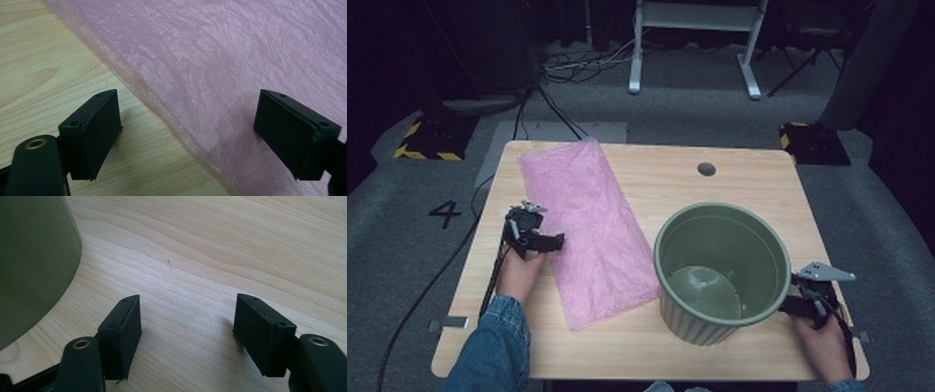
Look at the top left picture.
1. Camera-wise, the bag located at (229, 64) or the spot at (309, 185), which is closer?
That would be the spot at (309, 185).
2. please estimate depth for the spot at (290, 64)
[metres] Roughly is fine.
I'd estimate 0.11 m.
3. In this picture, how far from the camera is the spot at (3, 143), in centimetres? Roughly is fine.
Maybe 10 cm.
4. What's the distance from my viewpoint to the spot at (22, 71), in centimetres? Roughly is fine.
About 12 cm from the camera.
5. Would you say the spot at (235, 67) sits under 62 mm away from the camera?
no
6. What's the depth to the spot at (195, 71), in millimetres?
115 mm from the camera.
